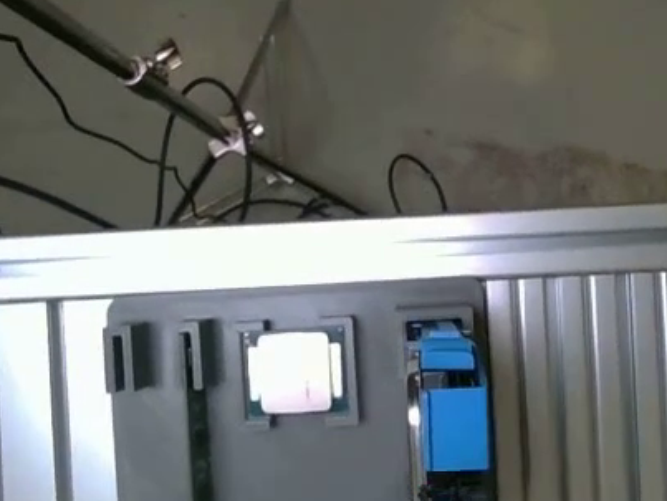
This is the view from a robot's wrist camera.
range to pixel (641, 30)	116 centimeters.
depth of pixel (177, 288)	37 centimeters.
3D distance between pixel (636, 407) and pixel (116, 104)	115 centimeters.
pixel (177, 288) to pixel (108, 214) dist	96 centimeters.
